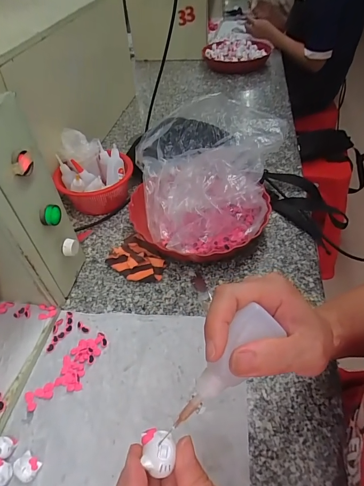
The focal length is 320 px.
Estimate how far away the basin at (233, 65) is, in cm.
117.8
